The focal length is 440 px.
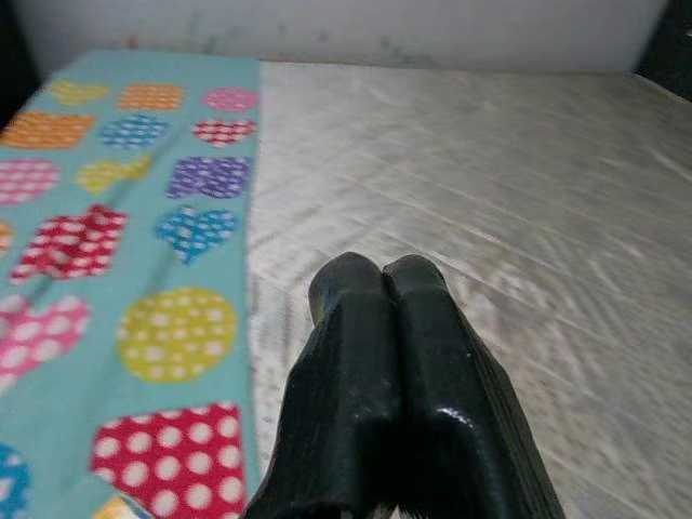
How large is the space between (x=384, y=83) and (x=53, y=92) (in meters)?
0.765

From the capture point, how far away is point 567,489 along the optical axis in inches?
16.11

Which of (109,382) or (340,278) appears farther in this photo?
(109,382)

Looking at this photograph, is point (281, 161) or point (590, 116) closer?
point (281, 161)

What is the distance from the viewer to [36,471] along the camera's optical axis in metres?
0.382

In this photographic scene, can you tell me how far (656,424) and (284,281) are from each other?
17.76 inches

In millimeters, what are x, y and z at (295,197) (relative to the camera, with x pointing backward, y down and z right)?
(-735, -99, -86)

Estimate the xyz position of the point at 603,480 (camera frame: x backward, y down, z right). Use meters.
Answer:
(-0.417, 0.211, 0.243)

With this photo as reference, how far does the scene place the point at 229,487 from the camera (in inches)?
15.27

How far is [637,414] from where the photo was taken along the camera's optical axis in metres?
0.473

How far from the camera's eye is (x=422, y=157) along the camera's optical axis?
87.4 cm

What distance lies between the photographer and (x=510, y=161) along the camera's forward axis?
0.893m

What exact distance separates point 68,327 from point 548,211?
735mm

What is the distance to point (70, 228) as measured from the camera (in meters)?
0.621

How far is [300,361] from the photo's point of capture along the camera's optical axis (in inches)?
2.75

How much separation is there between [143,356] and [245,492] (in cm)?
18.9

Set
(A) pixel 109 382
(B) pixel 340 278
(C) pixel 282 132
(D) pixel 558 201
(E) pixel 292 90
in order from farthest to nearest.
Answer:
(E) pixel 292 90
(C) pixel 282 132
(D) pixel 558 201
(A) pixel 109 382
(B) pixel 340 278

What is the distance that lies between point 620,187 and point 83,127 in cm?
103.8

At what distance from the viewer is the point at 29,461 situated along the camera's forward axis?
387mm

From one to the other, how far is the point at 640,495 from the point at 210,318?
472 mm

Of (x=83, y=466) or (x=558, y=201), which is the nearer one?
(x=83, y=466)

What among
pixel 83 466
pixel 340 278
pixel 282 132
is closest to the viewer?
pixel 340 278

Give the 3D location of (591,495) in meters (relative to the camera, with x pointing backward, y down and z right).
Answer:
(-0.406, 0.220, 0.225)
